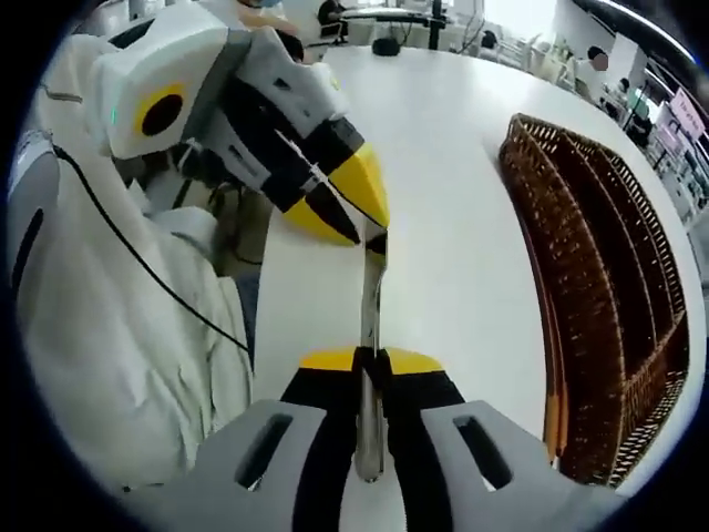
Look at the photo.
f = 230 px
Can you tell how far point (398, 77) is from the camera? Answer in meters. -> 0.323 meters.
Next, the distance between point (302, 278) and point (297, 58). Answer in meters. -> 0.131 meters.
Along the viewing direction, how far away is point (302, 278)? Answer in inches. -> 5.7 inches.
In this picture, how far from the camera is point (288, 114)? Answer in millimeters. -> 102 millimeters.
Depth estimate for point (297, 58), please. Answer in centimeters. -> 8.9 centimeters.
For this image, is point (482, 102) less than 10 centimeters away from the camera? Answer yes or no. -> No.
